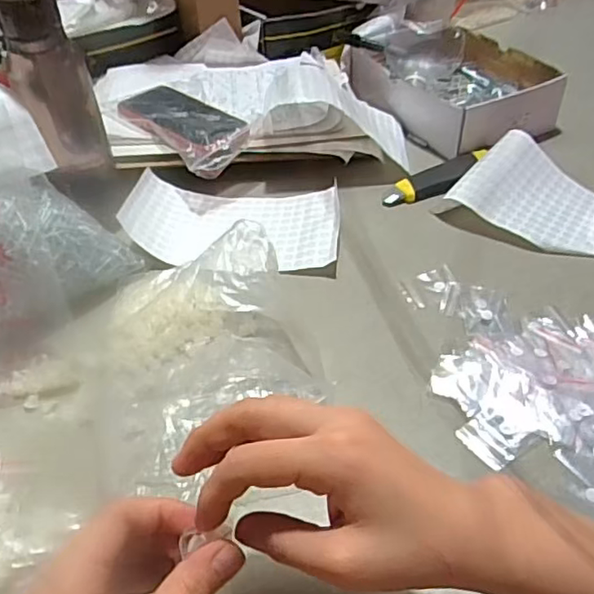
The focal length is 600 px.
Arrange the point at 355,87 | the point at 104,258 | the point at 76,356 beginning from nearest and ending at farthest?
the point at 76,356 → the point at 104,258 → the point at 355,87

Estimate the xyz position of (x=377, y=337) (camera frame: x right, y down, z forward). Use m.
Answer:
(0.067, 0.034, 0.493)

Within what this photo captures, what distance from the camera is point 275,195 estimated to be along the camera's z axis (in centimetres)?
66.3

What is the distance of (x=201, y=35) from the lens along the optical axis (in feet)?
2.62

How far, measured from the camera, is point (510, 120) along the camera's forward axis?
0.69 metres

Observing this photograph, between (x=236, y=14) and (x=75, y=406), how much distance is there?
584mm

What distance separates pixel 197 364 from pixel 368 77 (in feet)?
1.63

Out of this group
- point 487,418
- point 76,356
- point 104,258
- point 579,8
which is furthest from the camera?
point 579,8

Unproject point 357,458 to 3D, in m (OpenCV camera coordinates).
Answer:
(0.027, 0.070, 0.259)

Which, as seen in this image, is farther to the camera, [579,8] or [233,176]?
[579,8]

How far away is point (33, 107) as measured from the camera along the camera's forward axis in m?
0.52

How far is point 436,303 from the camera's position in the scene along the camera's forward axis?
52.2 centimetres

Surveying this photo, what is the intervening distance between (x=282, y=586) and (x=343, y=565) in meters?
0.11

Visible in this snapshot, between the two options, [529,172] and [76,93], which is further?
[529,172]

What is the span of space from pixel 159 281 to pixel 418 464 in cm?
30.7

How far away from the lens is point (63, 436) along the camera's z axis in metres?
0.44

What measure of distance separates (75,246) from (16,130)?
10.8 centimetres

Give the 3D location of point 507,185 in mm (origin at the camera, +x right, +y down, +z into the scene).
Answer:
(213, -113, 606)

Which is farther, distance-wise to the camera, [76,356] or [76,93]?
[76,93]

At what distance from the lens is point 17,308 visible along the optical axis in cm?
48.1

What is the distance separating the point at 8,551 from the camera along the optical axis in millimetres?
355

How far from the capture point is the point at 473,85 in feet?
2.50

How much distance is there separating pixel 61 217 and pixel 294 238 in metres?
0.21
